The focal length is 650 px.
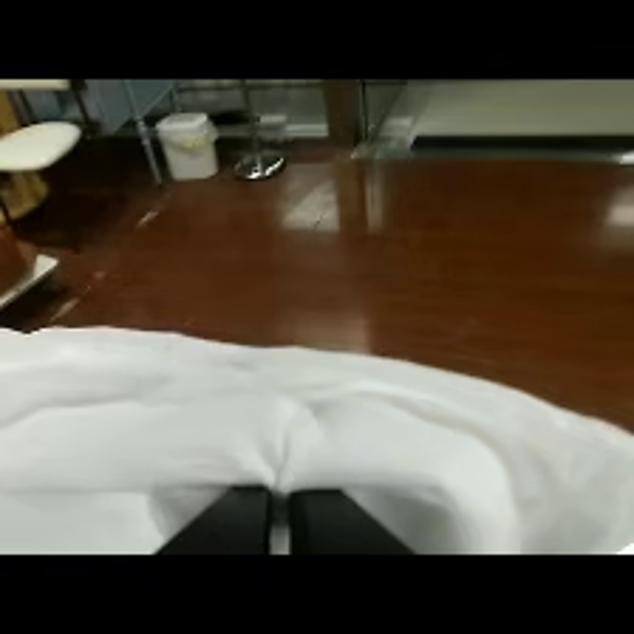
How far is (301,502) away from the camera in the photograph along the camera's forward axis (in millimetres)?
170
